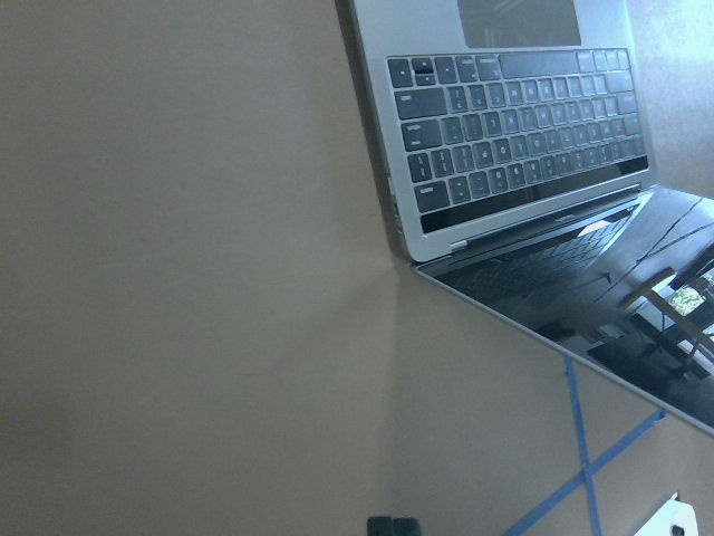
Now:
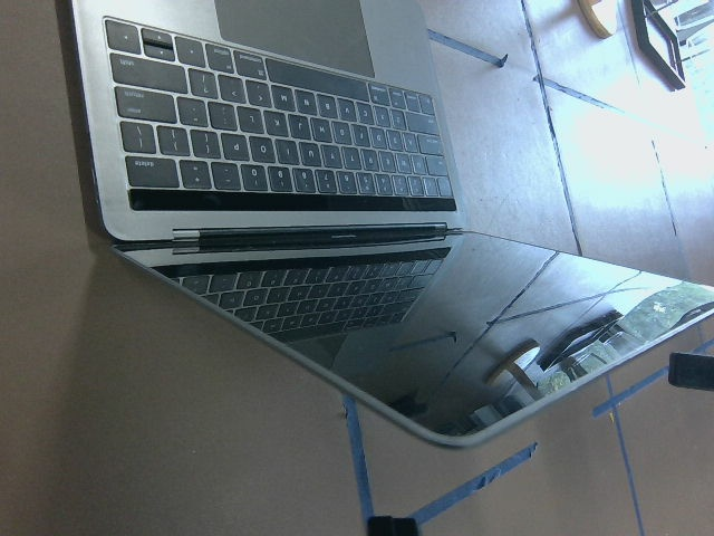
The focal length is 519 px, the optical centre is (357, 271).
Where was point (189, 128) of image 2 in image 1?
[451, 147]
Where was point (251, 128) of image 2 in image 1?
[493, 133]
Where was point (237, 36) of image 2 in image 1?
[476, 40]
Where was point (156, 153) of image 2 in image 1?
[432, 178]
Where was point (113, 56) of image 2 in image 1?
[396, 95]
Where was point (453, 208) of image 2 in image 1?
[645, 165]
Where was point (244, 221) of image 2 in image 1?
[494, 223]
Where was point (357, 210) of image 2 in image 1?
[572, 189]
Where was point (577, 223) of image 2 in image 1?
out of view
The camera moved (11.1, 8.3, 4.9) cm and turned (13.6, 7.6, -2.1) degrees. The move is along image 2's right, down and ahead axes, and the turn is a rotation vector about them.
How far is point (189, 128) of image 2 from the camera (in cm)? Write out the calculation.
Match in image 1: (451, 147)
Lens distortion: small
With the camera's turn undone = (451, 147) rotated by (-13.6, -7.6, 2.1) degrees = (381, 276)
Parallax in x = 381 - 189 = 192 px
Pixels from centre = 381 - 357 = 24 px
Depth = (focal length · move right - pixels from centre · move ahead) / parallax = (519 · 11.1 - 24 · 4.9) / 192 = (5760.9 - 117.6) / 192 = 5643.3 / 192 = 29.4 cm
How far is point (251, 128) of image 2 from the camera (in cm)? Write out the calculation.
Match in image 1: (493, 133)
Lens distortion: small
With the camera's turn undone = (493, 133) rotated by (-13.6, -7.6, 2.1) degrees = (421, 265)
Parallax in x = 421 - 251 = 170 px
Pixels from centre = 421 - 357 = 64 px
Depth = (focal length · move right - pixels from centre · move ahead) / parallax = (519 · 11.1 - 64 · 4.9) / 170 = (5760.9 - 313.6) / 170 = 5447.3 / 170 = 32.0 cm
